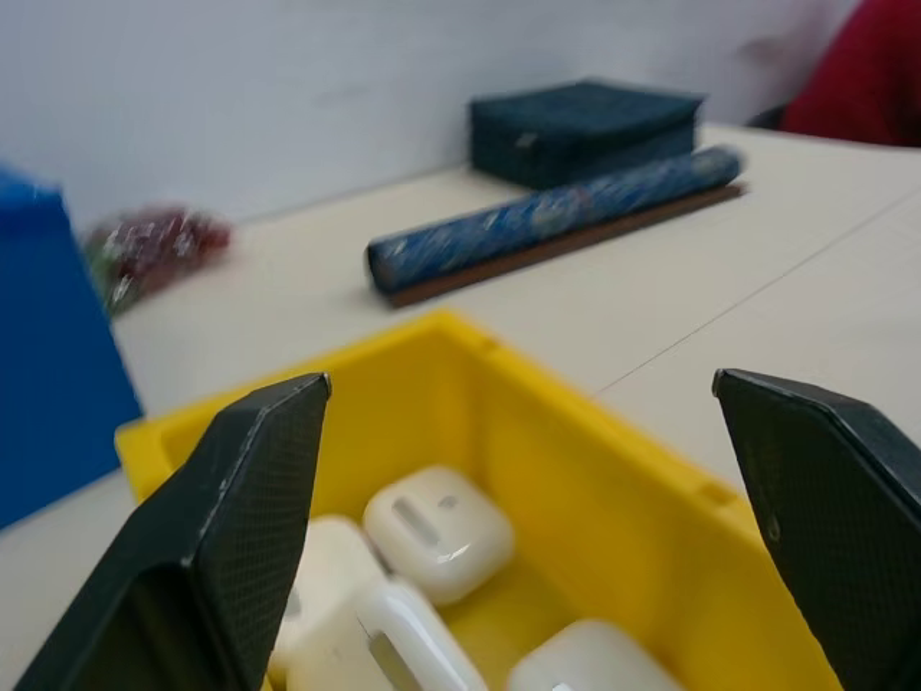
> What width must the gripper clear to close on the case (centimeters)?
Around 4.3 cm
> Could you estimate how far the case is from the camera (centimeters)?
Around 20.6 cm
